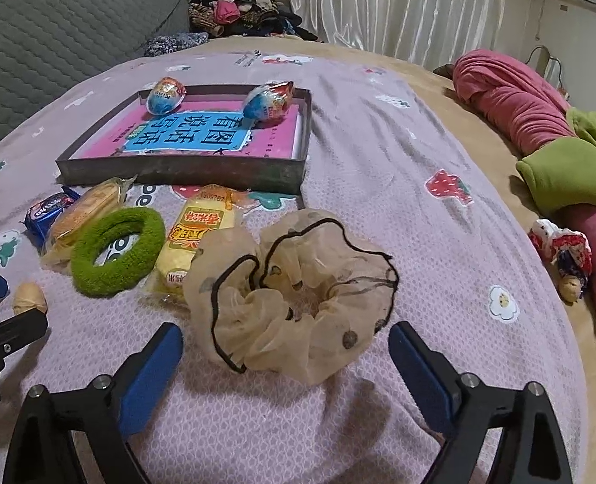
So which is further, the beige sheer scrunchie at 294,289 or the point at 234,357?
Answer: I think the beige sheer scrunchie at 294,289.
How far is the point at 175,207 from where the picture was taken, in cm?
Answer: Somewhere near 21.3 centimeters.
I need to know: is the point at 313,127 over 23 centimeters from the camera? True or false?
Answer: True.
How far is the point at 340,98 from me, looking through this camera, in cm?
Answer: Around 42.1 centimeters.
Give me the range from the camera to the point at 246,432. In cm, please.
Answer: 10.3 centimeters from the camera.
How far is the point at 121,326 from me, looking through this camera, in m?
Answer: 0.126 meters or so.
